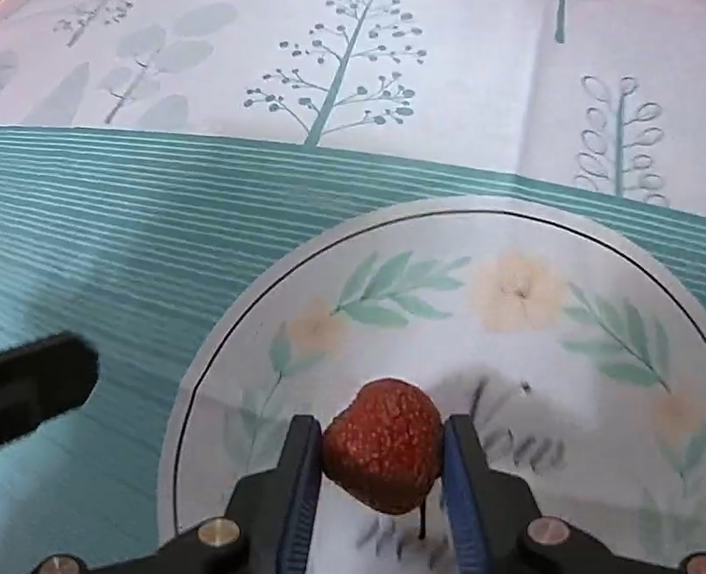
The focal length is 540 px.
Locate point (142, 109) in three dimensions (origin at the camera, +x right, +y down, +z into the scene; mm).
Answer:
(-113, -94, 258)

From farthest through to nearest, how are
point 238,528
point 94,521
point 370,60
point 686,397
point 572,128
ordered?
1. point 370,60
2. point 572,128
3. point 94,521
4. point 686,397
5. point 238,528

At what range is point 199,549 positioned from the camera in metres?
0.074

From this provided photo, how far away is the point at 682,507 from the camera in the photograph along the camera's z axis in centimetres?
13.1

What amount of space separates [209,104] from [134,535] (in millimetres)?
195

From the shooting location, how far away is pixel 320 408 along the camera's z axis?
0.170 metres

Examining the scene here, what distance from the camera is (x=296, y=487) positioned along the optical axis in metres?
0.093

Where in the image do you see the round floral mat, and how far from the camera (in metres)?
(685,302), 0.159 metres

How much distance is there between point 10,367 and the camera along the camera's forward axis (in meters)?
0.091

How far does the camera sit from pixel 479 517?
8.3cm

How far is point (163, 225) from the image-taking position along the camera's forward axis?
218mm

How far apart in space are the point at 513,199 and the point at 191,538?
15.9 centimetres

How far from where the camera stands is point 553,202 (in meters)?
0.186

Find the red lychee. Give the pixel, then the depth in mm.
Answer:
(383, 446), 113 mm

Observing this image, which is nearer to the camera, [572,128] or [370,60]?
[572,128]

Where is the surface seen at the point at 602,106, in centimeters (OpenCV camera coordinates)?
(10.5, -7.7, 20.1)

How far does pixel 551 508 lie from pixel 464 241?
0.095 m

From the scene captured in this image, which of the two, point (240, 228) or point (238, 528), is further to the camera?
point (240, 228)

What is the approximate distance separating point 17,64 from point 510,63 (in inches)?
14.02
